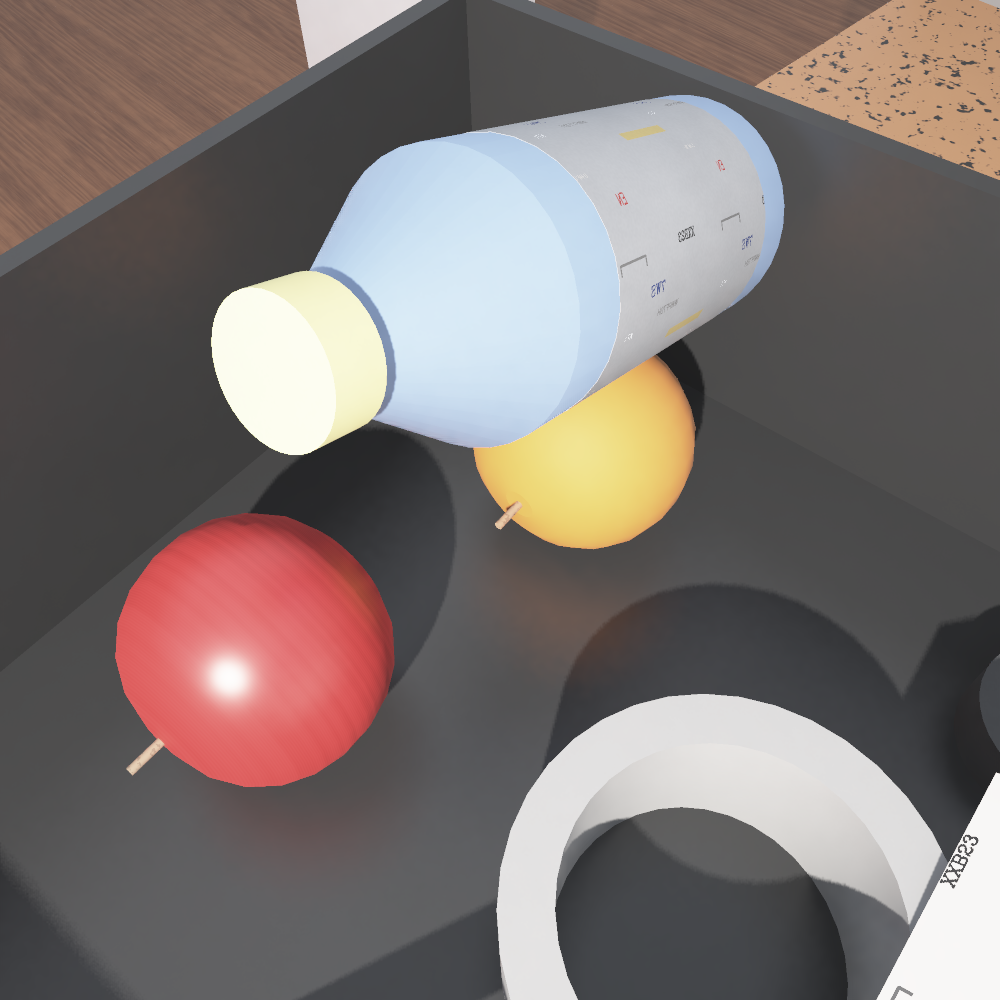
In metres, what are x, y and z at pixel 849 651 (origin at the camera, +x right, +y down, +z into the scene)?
(0.109, 0.047, 0.293)

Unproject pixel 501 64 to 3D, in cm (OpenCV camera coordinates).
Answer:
(0.1, -14.5, 31.4)

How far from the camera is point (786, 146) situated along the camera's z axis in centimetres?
26.6

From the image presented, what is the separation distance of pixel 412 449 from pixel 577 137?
159mm

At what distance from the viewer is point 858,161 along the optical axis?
0.255m

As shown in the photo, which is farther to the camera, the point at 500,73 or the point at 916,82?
the point at 916,82

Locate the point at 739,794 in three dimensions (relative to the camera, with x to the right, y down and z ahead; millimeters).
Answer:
(63, 78, 250)

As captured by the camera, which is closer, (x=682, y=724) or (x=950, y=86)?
(x=682, y=724)

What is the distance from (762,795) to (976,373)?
0.137 metres

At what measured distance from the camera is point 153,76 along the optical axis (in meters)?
2.171

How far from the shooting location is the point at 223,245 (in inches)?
10.90

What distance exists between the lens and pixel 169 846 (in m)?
0.262

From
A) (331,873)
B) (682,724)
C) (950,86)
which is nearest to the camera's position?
(682,724)

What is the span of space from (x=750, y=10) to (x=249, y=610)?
2499 millimetres

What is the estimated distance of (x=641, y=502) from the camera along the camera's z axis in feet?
0.901

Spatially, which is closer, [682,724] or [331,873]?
[682,724]

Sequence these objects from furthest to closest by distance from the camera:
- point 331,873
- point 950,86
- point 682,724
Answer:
point 950,86
point 331,873
point 682,724

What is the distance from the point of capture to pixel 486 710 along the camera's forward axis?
0.931ft

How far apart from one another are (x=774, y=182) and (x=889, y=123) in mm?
252

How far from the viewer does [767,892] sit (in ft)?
0.827

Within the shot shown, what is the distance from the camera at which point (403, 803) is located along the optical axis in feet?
0.878

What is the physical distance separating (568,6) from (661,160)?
94.46 inches

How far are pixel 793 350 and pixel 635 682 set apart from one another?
0.401 ft
